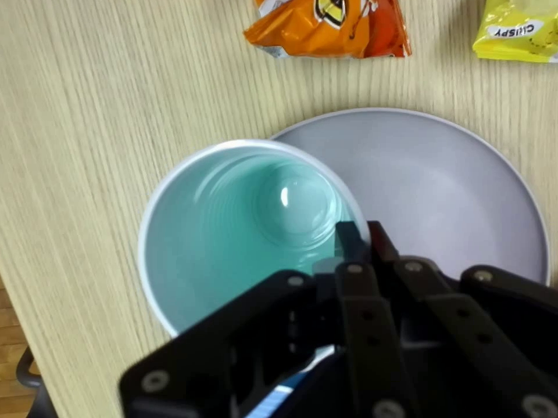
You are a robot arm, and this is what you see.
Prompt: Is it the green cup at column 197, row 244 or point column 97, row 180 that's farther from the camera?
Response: point column 97, row 180

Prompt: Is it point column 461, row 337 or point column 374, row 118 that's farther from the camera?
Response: point column 374, row 118

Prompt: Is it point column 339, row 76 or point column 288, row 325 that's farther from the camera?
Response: point column 339, row 76

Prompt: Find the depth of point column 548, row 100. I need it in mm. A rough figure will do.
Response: 290

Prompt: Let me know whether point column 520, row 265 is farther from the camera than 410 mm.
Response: No

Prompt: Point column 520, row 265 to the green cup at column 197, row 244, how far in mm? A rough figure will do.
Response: 249

